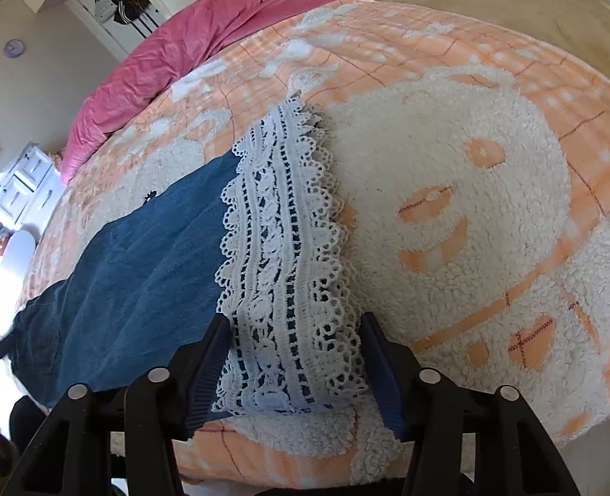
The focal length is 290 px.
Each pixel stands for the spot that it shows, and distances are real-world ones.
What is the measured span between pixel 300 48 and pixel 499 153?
318 millimetres

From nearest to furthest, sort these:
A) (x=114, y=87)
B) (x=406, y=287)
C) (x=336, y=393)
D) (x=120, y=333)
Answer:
(x=336, y=393), (x=406, y=287), (x=120, y=333), (x=114, y=87)

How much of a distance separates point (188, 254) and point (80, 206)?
517 mm

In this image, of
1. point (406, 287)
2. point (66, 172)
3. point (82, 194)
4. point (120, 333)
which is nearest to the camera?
point (406, 287)

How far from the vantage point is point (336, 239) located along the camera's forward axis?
0.118 meters

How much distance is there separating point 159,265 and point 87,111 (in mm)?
1002

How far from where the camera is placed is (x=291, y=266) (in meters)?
0.117

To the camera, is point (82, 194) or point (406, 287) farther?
point (82, 194)

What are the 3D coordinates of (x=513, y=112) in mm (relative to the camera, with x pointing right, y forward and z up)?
(131, 128, 84)

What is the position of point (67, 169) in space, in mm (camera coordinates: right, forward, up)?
(-963, 841, 326)

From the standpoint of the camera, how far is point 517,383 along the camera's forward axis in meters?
0.077

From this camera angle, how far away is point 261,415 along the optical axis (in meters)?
0.119

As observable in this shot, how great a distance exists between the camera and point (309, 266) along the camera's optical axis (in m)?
0.113

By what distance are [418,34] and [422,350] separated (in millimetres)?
313

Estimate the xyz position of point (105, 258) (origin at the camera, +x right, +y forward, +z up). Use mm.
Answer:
(-206, 245, -11)

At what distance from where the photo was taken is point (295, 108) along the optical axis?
18.2cm

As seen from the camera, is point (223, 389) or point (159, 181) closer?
point (223, 389)

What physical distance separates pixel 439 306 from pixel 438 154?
0.082m

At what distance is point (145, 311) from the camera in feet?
0.553

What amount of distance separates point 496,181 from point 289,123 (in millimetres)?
129

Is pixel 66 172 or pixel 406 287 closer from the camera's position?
pixel 406 287

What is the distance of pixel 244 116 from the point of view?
0.287m

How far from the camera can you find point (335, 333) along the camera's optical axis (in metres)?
0.095
